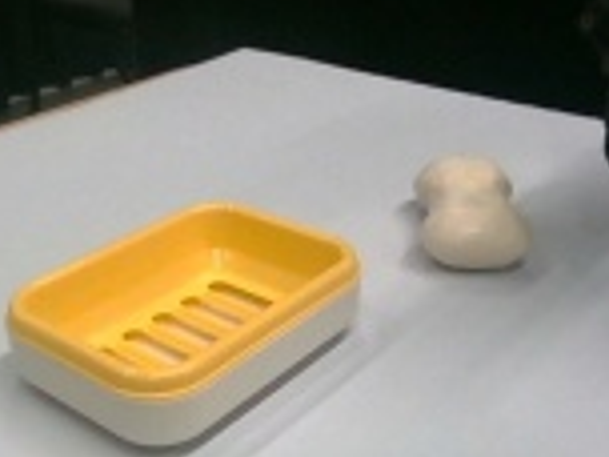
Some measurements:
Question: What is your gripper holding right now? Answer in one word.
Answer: Nothing

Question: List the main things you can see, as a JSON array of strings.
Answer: ["yellow and white soap dish", "cream-coloured rounded object, perhaps a bar of soap", "light grey tabletop"]

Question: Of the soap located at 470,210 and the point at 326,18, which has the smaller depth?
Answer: The soap located at 470,210.

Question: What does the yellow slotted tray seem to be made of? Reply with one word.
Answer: Plastic

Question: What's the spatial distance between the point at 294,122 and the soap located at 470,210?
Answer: 22.9 centimeters.

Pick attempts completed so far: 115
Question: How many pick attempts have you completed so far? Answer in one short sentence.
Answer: I have completed 115 pick attempts so far.

